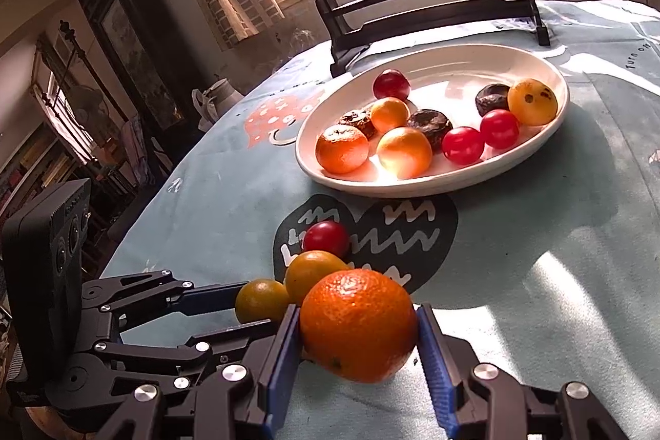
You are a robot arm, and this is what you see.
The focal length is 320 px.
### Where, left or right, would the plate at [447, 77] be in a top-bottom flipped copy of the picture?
right

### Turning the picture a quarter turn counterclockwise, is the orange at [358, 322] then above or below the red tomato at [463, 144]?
below

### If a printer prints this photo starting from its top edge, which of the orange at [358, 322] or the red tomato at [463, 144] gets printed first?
the red tomato

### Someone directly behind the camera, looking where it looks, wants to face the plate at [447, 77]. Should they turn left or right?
right

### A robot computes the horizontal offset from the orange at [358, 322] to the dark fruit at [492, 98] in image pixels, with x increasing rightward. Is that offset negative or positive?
positive

